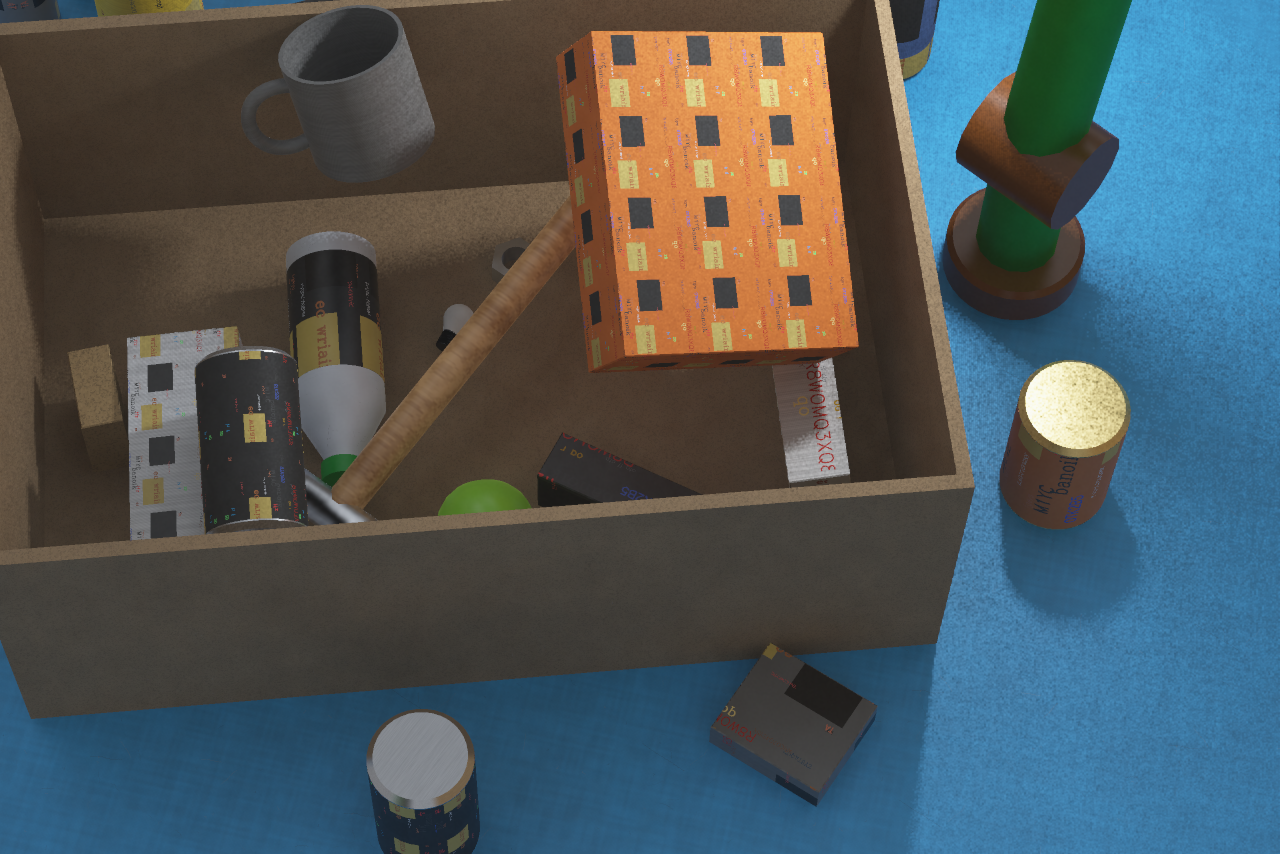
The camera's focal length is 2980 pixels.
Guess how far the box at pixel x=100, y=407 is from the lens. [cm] The estimated depth of the box at pixel x=100, y=407 from the camera is 199 cm.
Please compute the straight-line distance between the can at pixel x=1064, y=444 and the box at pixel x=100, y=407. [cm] The distance from the can at pixel x=1064, y=444 to the box at pixel x=100, y=407 is 64 cm.
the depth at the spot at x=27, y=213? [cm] Looking through the camera, the spot at x=27, y=213 is about 205 cm away.
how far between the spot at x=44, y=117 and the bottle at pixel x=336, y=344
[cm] distance from the spot at x=44, y=117 to the bottle at pixel x=336, y=344 is roughly 25 cm
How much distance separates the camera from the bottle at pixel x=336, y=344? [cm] Measured from the camera, the bottle at pixel x=336, y=344 is 202 cm away.
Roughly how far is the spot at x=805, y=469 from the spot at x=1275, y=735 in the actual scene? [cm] A string stretched from the spot at x=805, y=469 to the spot at x=1275, y=735 would measure 36 cm.
